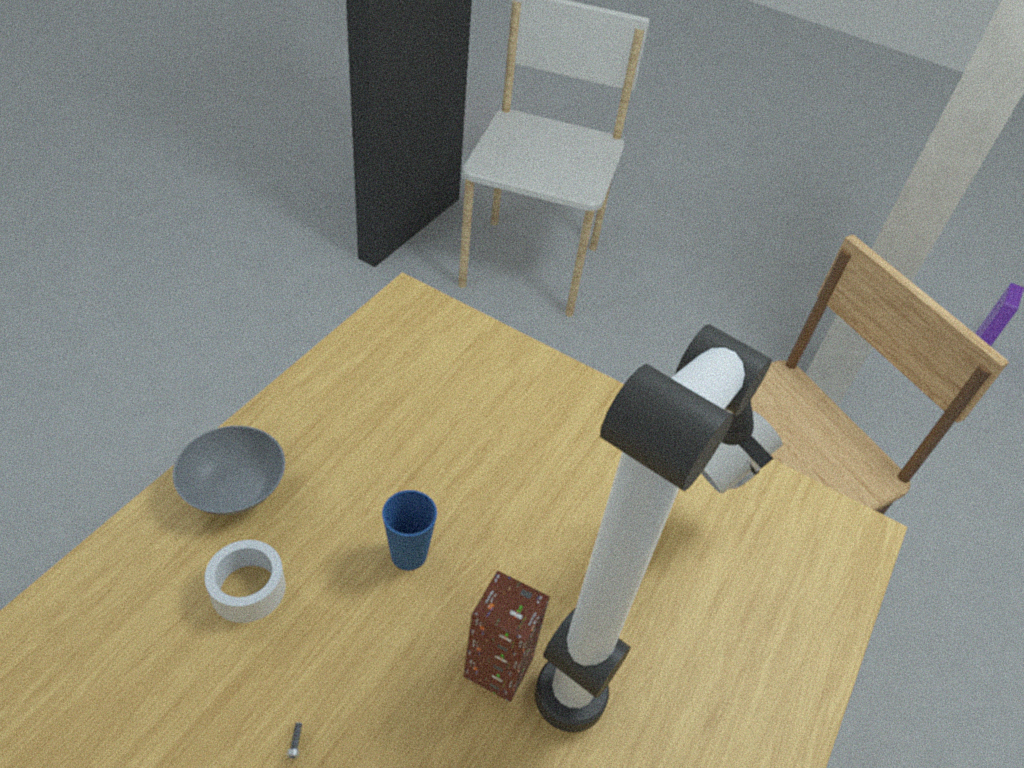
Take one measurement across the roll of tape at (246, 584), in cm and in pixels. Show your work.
Actual size ≈ 11.1 cm
Edges: (233, 543), (258, 619)
Apparent size = sqrt((258 - 233)^2 + (619 - 543)^2) = 80 px
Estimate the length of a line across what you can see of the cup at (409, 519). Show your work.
Actual size ≈ 11.9 cm
Edges: (409, 490), (409, 570)
Apparent size = 570 - 490 = 80 px
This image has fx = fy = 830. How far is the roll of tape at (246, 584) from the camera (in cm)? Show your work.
Depth = focal length * actual size / apparent size = 830 * 11.1 / 80 = 115.2 cm
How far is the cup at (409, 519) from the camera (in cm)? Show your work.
Depth = focal length * actual size / apparent size = 830 * 11.9 / 80 = 123.5 cm
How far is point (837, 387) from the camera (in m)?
2.441
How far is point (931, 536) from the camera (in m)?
2.340
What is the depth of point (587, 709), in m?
1.074
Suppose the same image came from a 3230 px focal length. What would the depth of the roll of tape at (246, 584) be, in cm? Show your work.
Depth = focal length * actual size / apparent size = 3230 * 11.1 / 80 = 448.2 cm
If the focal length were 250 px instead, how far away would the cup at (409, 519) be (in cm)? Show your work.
Depth = focal length * actual size / apparent size = 250 * 11.9 / 80 = 37.2 cm
